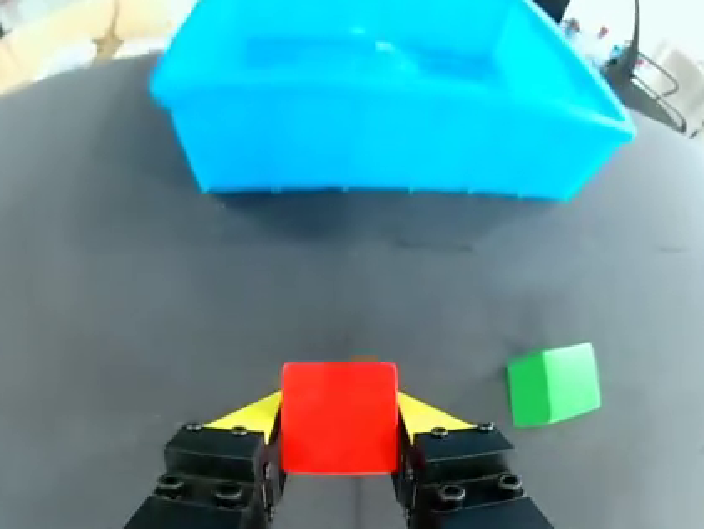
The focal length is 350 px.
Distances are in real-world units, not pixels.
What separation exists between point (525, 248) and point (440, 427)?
0.414 ft

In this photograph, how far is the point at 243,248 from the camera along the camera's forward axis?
0.515 ft

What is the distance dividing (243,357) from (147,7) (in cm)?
154.3

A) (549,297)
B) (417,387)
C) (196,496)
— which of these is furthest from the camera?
(549,297)

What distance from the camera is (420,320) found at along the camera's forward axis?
15.2 cm

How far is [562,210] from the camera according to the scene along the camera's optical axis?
19.3cm

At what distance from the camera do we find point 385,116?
0.429 ft

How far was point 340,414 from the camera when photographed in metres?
0.097

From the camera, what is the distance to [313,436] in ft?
0.310

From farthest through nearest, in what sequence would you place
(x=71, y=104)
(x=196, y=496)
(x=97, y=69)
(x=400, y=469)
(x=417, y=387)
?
1. (x=97, y=69)
2. (x=71, y=104)
3. (x=417, y=387)
4. (x=400, y=469)
5. (x=196, y=496)

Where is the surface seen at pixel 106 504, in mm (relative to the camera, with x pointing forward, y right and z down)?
(97, -104, 104)

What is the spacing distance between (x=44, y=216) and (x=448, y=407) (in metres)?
0.240

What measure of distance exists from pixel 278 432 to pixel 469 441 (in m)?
0.054

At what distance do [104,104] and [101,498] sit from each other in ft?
0.820

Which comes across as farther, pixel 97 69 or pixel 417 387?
pixel 97 69

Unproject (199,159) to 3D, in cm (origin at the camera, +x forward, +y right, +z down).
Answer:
(14.5, -6.9, -4.8)

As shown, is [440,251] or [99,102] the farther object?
[99,102]

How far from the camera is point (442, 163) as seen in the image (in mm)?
161

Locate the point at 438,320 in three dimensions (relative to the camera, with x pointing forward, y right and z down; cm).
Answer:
(15.3, 3.9, 2.5)

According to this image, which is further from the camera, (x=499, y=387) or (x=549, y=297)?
(x=549, y=297)

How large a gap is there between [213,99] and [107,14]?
1.594 m

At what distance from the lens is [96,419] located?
11.3 cm

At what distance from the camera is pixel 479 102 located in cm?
12.4
